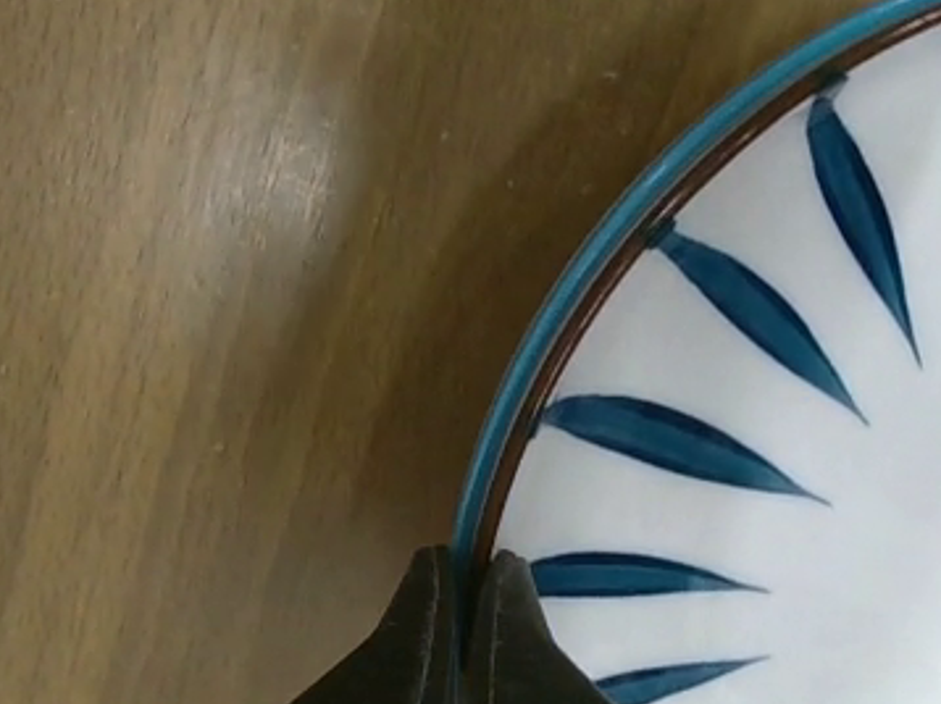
Looking at the gripper, is the plate at column 921, row 437 off to its left or its right?
a. left
b. right
b

Tell me the distance from the camera to the plate at column 921, row 437.
a. 7.8 centimeters
b. 11.6 centimeters
c. 17.2 centimeters
c

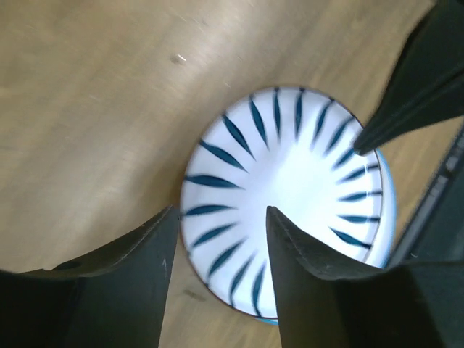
Looking at the gripper, is the plate at column 278, row 150 off to its left or its right?
a. left
b. right
b

Tell me the distance from the camera to the plate at column 278, row 150.
a. 25.6 centimeters
b. 16.5 centimeters
c. 39.7 centimeters
a

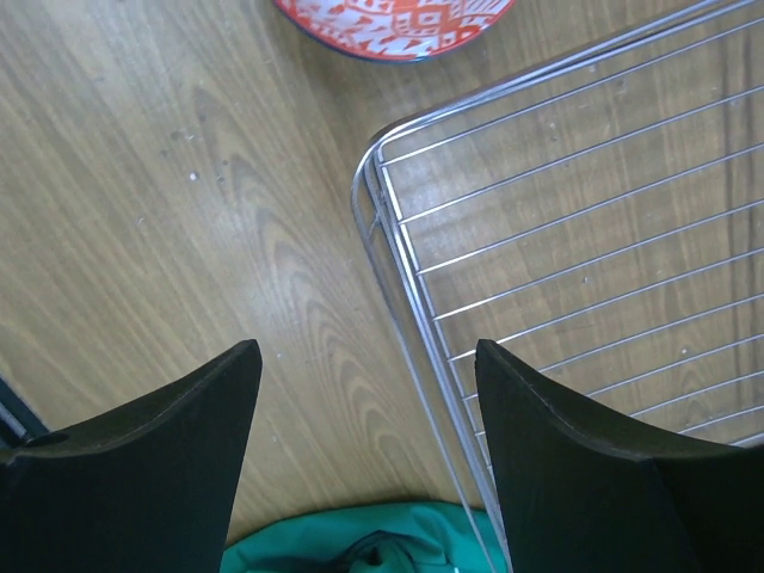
Tell me the distance from the camera to the red floral plate at column 386, row 30.
a. 9.5 centimeters
b. 18.3 centimeters
b

